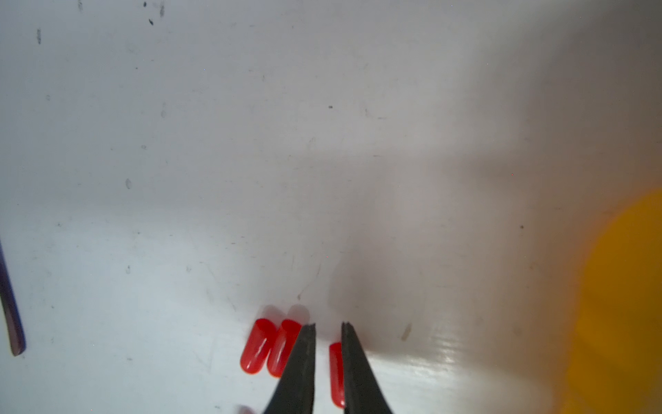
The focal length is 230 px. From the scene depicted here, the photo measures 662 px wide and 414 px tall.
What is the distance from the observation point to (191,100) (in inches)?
4.85

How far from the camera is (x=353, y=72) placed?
103 mm

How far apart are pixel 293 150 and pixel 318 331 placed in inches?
3.25

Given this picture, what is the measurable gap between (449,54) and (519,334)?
0.108 m

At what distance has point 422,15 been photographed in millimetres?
95

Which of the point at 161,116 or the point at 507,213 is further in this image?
the point at 161,116

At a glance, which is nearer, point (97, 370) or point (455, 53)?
point (455, 53)

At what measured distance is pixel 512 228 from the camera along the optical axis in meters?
0.090

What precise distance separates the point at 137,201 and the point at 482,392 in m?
0.193

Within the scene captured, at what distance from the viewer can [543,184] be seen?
8.7 cm

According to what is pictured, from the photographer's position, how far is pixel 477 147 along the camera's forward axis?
0.092 meters

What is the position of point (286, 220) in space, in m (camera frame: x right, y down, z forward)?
(-0.020, 0.008, 0.113)

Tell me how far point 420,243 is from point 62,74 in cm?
22.9

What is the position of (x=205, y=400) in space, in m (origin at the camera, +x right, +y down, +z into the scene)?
(-0.068, 0.103, 0.128)

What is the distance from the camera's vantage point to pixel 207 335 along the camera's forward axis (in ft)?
0.414

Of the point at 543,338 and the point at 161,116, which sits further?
the point at 161,116

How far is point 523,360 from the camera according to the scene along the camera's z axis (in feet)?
0.301

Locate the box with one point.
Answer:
(622, 304)
